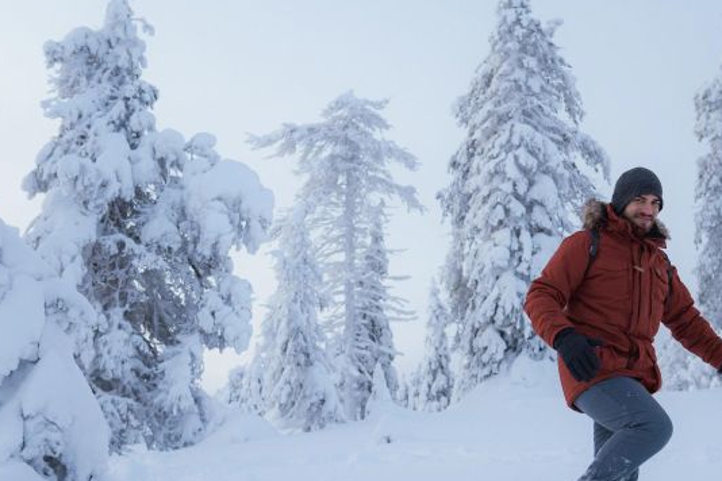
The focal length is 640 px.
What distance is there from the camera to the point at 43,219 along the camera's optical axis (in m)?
14.7

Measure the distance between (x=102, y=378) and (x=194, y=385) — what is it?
77.7 inches

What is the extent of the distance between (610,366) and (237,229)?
42.8ft

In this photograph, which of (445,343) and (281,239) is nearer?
(281,239)

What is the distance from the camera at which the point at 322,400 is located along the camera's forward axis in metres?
21.4

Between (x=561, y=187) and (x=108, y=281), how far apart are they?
11.7 m

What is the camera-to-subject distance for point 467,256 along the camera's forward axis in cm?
1701

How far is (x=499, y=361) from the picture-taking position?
16212mm

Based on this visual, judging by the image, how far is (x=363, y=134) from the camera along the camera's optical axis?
2234cm

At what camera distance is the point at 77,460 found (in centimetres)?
382

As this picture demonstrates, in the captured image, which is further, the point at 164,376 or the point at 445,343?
the point at 445,343

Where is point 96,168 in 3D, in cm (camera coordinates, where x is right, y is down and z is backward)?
(-568, -156, -1447)

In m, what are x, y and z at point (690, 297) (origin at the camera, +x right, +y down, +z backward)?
(2.47, 0.43, -4.55)

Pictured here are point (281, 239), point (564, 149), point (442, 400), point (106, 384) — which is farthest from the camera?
point (442, 400)

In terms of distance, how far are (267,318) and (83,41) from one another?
1078 cm

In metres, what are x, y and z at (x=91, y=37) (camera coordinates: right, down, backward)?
(-6.34, -4.83, -15.90)

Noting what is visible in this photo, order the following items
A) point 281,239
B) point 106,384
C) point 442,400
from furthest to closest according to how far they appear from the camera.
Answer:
point 442,400 → point 281,239 → point 106,384

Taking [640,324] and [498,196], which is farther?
[498,196]

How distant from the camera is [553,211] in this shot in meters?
16.5

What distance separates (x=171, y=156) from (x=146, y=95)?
174 centimetres

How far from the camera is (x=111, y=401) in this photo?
14.2 m

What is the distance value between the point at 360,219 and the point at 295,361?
5.27m

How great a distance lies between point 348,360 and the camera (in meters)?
21.0
